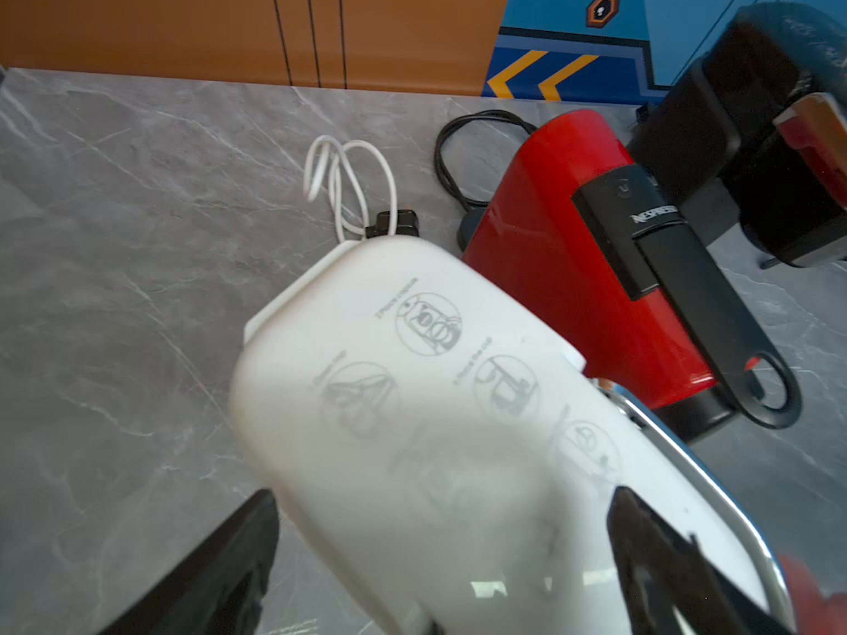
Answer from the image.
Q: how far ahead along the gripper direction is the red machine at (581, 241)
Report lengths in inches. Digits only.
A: 6.4
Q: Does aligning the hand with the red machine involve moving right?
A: Yes
